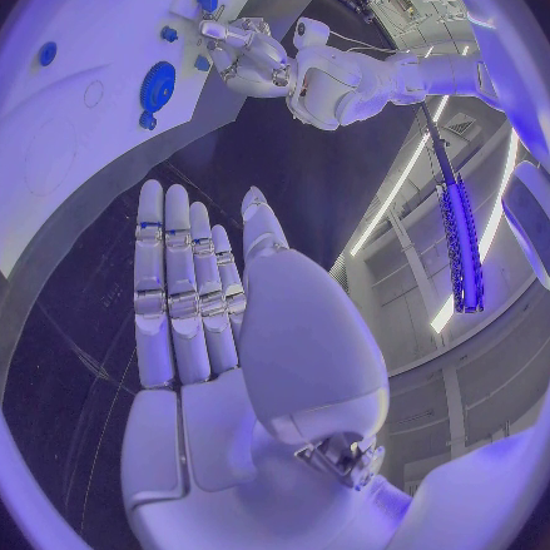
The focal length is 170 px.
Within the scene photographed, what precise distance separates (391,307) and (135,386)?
9.929ft

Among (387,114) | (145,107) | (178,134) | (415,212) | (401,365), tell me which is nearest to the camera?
(145,107)

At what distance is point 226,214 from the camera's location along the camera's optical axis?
1.004 metres

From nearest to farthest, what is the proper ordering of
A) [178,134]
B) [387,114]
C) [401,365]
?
[178,134] < [387,114] < [401,365]

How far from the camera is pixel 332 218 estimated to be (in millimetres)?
1258

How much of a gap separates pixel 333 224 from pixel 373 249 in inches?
67.10

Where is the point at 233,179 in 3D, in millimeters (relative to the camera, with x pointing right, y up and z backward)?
(-258, 478, -975)

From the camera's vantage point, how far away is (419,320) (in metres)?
1.871

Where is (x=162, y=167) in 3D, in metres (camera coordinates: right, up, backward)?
(-0.615, 0.467, -0.724)

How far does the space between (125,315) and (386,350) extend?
9.064 feet

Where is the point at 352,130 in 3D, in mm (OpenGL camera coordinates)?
(560, 807, -956)

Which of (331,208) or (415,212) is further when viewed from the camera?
(415,212)

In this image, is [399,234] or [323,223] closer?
[323,223]

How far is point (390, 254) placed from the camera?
242.0cm

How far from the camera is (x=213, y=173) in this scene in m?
0.919

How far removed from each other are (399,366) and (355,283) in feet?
3.617

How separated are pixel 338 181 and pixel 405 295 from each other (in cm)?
210.1

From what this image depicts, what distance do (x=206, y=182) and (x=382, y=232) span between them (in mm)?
2683

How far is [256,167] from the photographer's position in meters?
0.973

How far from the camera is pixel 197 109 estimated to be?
295mm

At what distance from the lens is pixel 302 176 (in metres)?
1.059

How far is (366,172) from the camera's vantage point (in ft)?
3.682

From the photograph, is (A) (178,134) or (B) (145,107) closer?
(B) (145,107)
